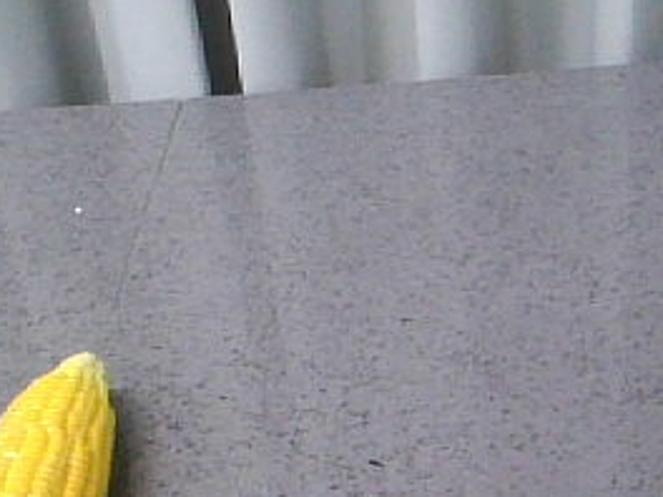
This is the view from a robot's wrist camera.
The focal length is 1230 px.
**Question:** The surface at (468,146) and the surface at (631,237): distance? (in cm) Return JSON.
**Answer:** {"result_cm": 13.2}

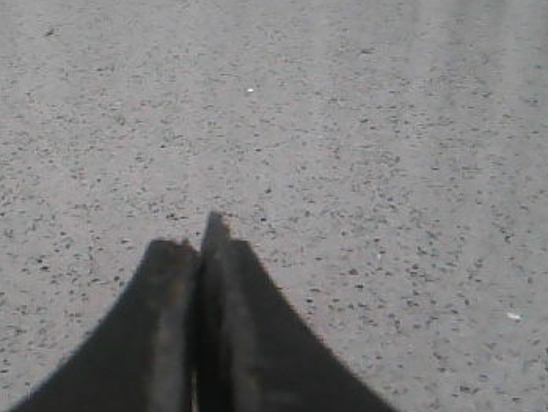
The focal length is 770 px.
**Question:** The surface at (175,57) and the surface at (0,236): distance? (in cm) Return JSON.
**Answer:** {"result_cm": 17.7}

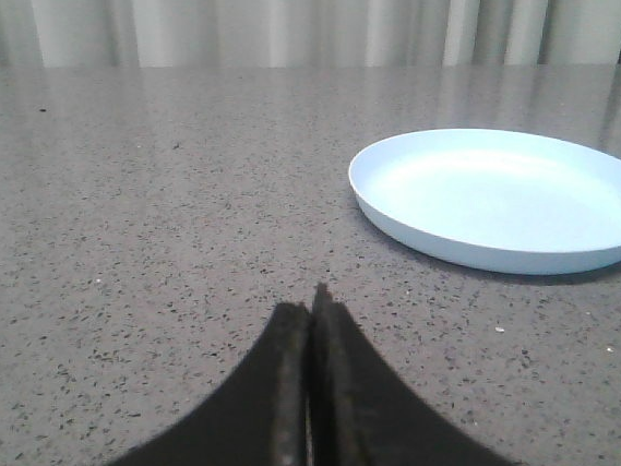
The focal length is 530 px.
**Question:** The surface at (104,62) and the surface at (116,223): distance? (in cm) Return JSON.
**Answer:** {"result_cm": 48.9}

